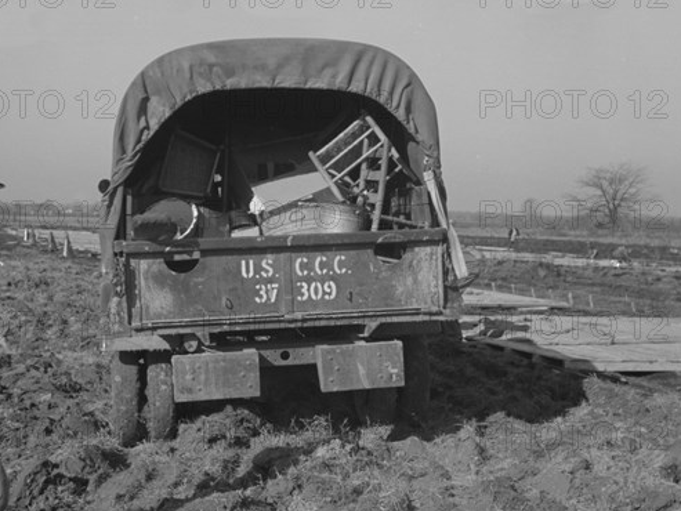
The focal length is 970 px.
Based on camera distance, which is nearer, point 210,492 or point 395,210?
point 210,492

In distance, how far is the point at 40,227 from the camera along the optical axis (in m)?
62.1

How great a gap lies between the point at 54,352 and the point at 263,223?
4608 mm

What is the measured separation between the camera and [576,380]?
377 inches

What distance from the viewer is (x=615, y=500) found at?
17.7 feet

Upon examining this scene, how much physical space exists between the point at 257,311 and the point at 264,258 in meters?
0.38

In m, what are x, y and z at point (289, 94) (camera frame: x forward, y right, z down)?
(8.89, -0.47, -1.47)

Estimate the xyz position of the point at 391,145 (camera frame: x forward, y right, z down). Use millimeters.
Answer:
(7967, 419, -901)

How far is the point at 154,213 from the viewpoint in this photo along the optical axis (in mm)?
6817

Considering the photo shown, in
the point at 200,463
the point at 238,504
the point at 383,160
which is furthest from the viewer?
the point at 383,160

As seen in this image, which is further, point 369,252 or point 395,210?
point 395,210

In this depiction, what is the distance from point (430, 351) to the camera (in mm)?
11896

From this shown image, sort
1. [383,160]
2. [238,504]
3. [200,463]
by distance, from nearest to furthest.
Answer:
1. [238,504]
2. [200,463]
3. [383,160]

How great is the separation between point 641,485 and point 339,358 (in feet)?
7.20

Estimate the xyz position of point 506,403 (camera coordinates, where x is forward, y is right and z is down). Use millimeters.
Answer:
(8452, 1441, 1291)

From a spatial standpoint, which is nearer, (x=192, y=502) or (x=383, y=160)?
(x=192, y=502)

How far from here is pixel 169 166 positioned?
27.0 ft

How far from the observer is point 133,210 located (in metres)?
7.50

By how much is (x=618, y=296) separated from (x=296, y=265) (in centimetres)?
1658

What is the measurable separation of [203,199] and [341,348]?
2662 mm

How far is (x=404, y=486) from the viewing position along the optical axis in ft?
19.3

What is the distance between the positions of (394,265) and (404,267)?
7 cm

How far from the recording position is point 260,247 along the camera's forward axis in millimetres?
6948
